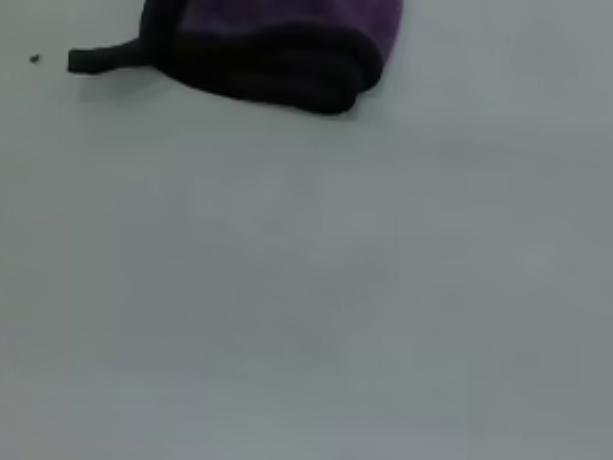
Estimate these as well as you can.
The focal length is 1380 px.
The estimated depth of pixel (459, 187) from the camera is 54.7 centimeters.
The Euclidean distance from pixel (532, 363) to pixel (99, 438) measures 15.9 centimeters.
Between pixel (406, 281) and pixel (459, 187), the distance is 4.7 centimeters.
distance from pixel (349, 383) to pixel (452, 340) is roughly 4.2 centimeters
